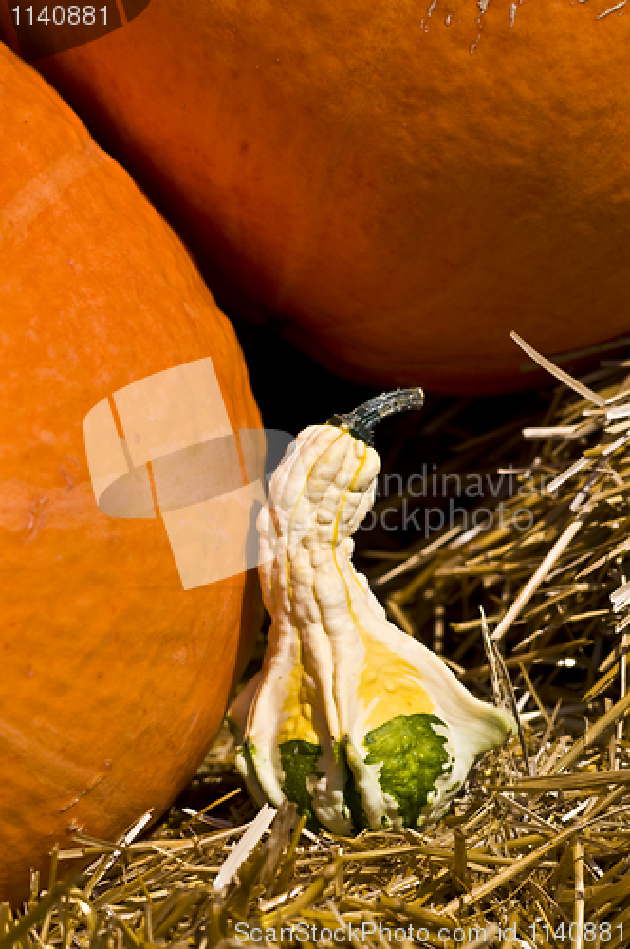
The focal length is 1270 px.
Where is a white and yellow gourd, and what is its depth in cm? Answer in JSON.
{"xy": [348, 655], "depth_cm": 41.7}
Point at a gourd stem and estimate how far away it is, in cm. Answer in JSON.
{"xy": [378, 412], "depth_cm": 43.7}
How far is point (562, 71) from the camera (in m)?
0.403
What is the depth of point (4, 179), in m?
0.385
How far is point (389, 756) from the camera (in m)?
0.404
